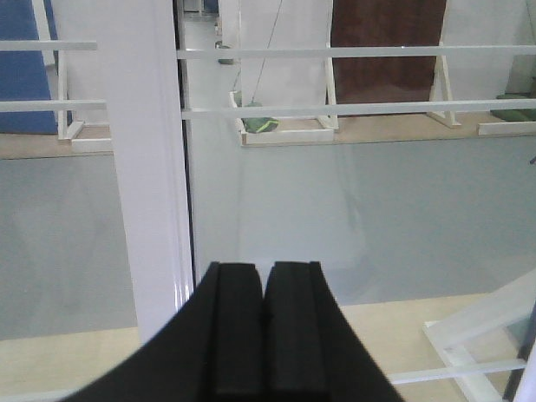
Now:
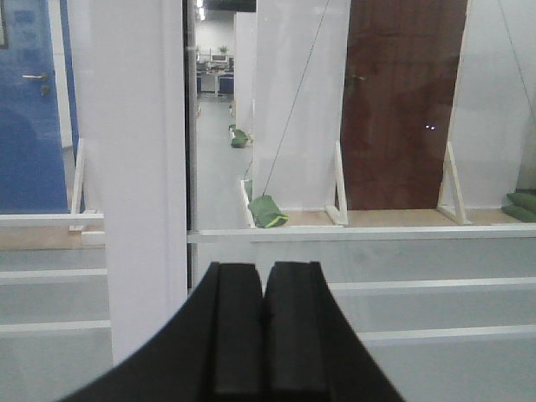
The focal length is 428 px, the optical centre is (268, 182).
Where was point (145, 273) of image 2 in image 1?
[132, 16]
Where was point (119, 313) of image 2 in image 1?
[110, 63]
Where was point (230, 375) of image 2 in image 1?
on the gripper
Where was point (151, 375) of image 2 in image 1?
on the gripper
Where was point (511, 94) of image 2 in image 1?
out of view
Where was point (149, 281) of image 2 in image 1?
[137, 24]
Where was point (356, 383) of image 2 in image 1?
on the gripper
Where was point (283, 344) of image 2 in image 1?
on the gripper
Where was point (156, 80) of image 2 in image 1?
out of view
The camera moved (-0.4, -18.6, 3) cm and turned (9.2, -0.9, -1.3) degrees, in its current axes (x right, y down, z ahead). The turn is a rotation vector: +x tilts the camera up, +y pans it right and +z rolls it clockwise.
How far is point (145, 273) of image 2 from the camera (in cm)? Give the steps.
In image 1: (132, 16)
Lens distortion: small
With the camera's turn undone = (132, 16) rotated by (-9.2, 0.9, 1.3) degrees = (148, 89)
Parallax in y = 89 - 273 = -184 px
Pixels from centre = 89 - 182 = -93 px
Depth = (focal length · move down - pixels from centre · move ahead) / parallax = (428 · (-18.6) - (-93) · 3) / (-184) = (-7960.8 - (-279)) / (-184) = -7681.8 / (-184) = 41.7 cm
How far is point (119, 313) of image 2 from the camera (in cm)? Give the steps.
In image 1: (110, 63)
Lens distortion: small
With the camera's turn undone = (110, 63) rotated by (-9.2, 0.9, 1.3) degrees = (124, 132)
Parallax in y = 132 - 313 = -181 px
Pixels from centre = 132 - 182 = -50 px
Depth = (focal length · move down - pixels from centre · move ahead) / parallax = (428 · (-18.6) - (-50) · 3) / (-181) = (-7960.8 - (-150)) / (-181) = -7810.8 / (-181) = 43.2 cm
